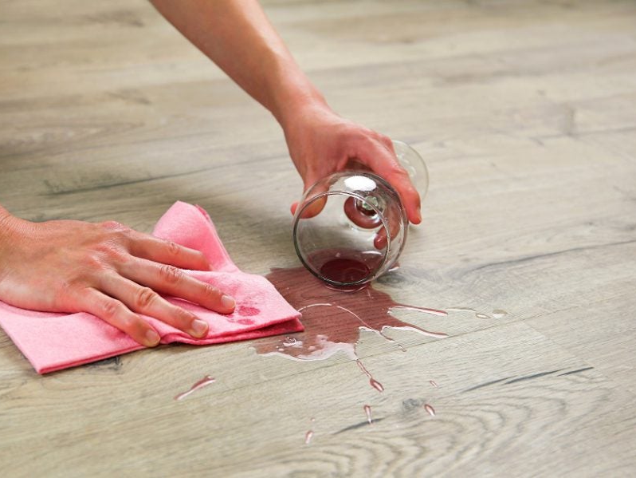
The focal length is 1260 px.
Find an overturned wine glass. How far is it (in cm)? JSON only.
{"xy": [355, 224], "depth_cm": 95.2}
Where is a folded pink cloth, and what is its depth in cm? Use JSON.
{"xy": [111, 341], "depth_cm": 84.8}
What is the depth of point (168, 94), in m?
1.247
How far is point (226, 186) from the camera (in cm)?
107.9
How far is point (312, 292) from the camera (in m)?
0.931
